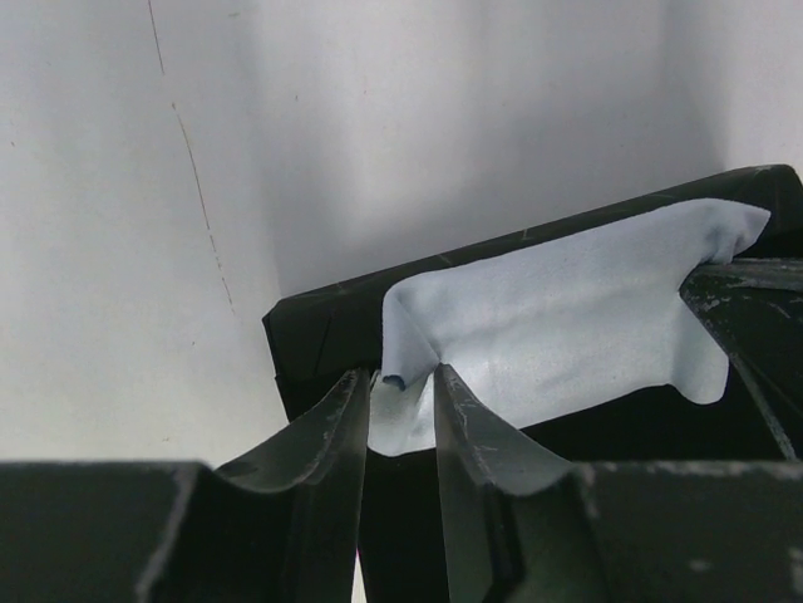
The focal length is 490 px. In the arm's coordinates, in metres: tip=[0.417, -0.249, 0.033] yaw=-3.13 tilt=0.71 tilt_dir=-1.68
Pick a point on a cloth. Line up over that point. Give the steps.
Cloth: at (558, 327)
Spot straight below the gripper: (399, 363)
Gap right in the image: about 0.060 m
Gap up in the image: about 0.004 m
Image right, in the arm's axes = (cos(yaw), sin(yaw)) = (cos(-3.13), sin(-3.13)) = (-1.000, -0.012)
Image up, in the arm's axes = (-sin(yaw), cos(yaw)) = (0.012, -1.000)
Move = gap right * image right + gap up * image up = 0.060 * (-1.000, -0.012) + 0.004 * (0.012, -1.000) = (-0.060, -0.005) m
Target = tip + move = (0.417, -0.249) + (-0.060, -0.005) = (0.357, -0.254) m
Length of the move = sqrt((-0.060)^2 + (-0.005)^2) = 0.060 m
Lined up before moving (within 0.02 m)? 0.060 >= 0.02, so no
